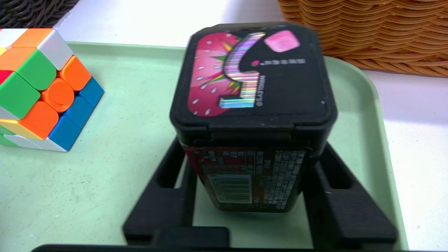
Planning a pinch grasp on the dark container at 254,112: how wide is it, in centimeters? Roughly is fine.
~5 cm
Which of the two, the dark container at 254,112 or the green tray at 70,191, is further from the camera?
the green tray
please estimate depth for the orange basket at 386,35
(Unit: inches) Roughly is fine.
~6 in
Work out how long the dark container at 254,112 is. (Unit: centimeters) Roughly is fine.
~9 cm
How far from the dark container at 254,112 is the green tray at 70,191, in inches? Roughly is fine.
~5 in
